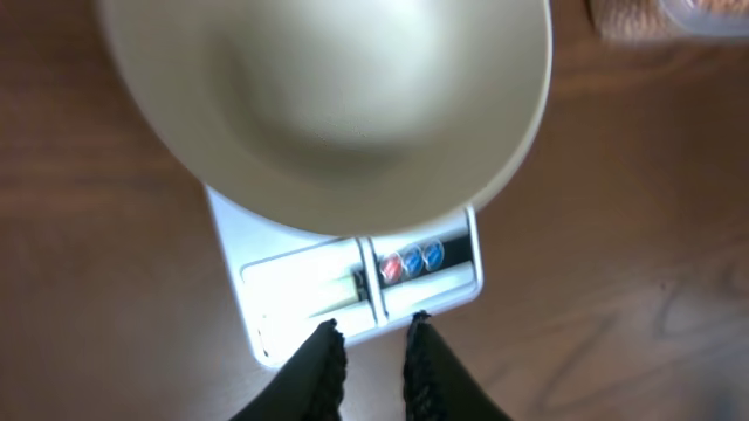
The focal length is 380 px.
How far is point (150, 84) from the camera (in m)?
0.12
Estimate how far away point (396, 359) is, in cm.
25.1
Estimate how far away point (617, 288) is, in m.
0.31
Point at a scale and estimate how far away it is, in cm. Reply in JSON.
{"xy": [310, 278], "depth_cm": 21.5}
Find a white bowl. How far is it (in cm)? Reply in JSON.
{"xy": [346, 110], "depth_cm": 20.7}
